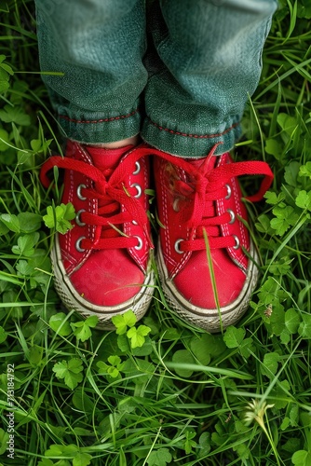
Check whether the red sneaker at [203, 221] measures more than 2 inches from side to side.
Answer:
Yes.
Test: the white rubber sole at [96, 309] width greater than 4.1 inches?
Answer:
No.
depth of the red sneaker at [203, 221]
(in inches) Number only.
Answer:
24
